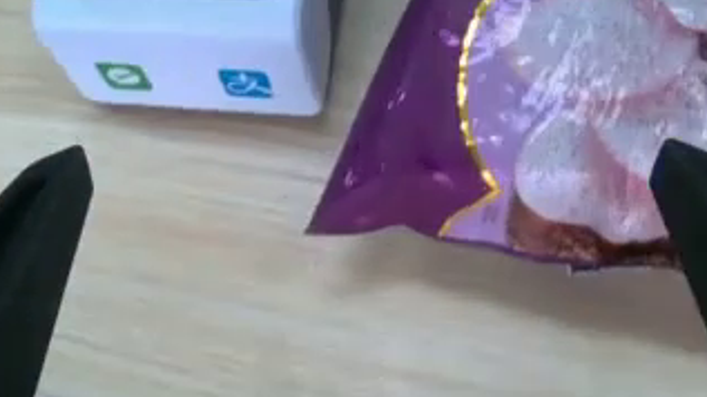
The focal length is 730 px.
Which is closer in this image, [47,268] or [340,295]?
[47,268]

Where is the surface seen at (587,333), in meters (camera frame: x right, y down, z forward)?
(0.077, 0.045, 0.243)

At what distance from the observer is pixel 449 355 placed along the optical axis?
9.58 inches

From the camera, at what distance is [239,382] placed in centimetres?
24.5

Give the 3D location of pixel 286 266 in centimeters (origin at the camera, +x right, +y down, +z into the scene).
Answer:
(-2.4, 2.4, 25.5)

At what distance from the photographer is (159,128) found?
0.900 ft

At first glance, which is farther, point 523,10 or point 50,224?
point 523,10

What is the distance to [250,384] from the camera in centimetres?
24.5

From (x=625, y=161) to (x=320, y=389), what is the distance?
12.1 cm

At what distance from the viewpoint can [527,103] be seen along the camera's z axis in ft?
0.672

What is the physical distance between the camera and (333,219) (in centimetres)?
22.2

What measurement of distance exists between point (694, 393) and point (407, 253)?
10.2 cm

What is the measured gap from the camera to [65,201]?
111 millimetres

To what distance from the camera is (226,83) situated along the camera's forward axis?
0.767 feet

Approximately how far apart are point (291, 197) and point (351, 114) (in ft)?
0.126

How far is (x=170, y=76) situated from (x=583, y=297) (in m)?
0.156
